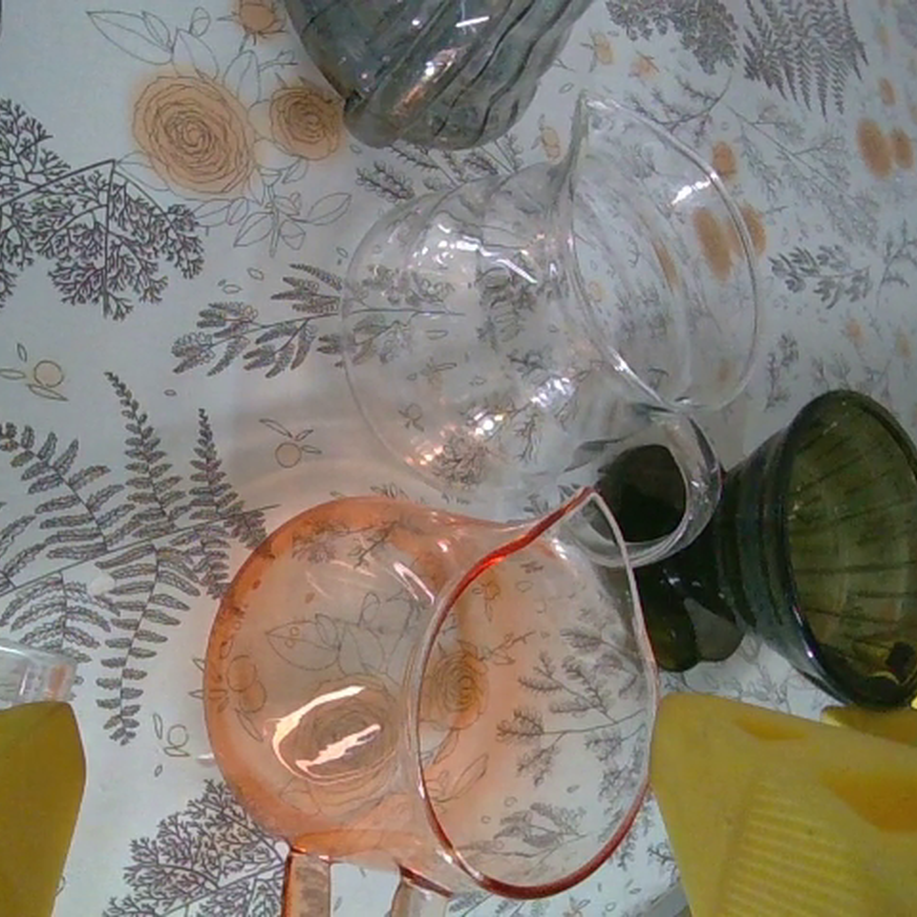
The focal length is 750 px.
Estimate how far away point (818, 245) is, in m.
0.423
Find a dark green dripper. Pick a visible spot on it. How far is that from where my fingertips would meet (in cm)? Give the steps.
Where the fingertips would meet: at (366, 732), depth ≈ 9.4 cm
Dark green dripper: at (818, 554), depth ≈ 29.8 cm
Ahead = object depth − fingertip depth = 29.8 − 9.4 = 20.4 cm
Right of the fingertips ≈ 18.6 cm
Down from the fingertips ≈ 0.4 cm
Total distance = √(ahead² + right² + down²) = √(20.4² + 18.6² + 0.4²) = 27.6 cm
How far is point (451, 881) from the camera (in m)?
0.150
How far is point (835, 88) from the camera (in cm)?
46.0
